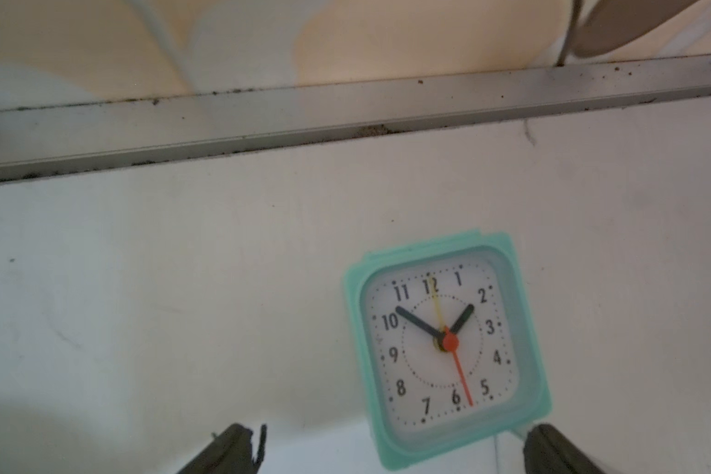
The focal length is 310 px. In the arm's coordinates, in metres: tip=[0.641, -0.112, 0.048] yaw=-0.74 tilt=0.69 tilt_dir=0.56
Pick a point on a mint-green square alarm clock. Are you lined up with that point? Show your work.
Mint-green square alarm clock: at (437, 303)
Where the gripper would land, going straight down: (390, 437)
Error right in the picture ~ 0.025 m
Error up in the picture ~ 0.041 m
Picture right, in the arm's axes = (cos(yaw), sin(yaw)) = (cos(-0.74), sin(-0.74)) = (0.738, -0.674)
Picture up, in the arm's axes = (-sin(yaw), cos(yaw)) = (0.674, 0.738)
Move = error right * picture right + error up * picture up = 0.025 * (0.738, -0.674) + 0.041 * (0.674, 0.738) = (0.046, 0.013) m
Goal = tip + move = (0.641, -0.112) + (0.046, 0.013) = (0.687, -0.099) m
Length of the move = sqrt(0.046**2 + 0.013**2) = 0.048 m
Lined up (within 0.02 m)? 0.048 >= 0.02, so no
